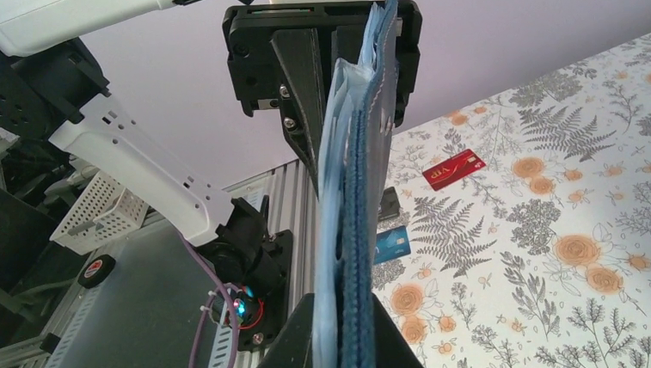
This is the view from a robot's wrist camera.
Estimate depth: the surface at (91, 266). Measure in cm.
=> 83.0 centimetres
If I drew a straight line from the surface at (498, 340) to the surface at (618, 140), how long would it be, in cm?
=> 31.7 centimetres
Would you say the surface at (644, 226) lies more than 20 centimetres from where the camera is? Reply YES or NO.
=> YES
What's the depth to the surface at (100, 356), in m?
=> 0.625 metres
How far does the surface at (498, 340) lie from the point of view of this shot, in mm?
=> 365 millimetres
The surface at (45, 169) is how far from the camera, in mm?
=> 3162 millimetres
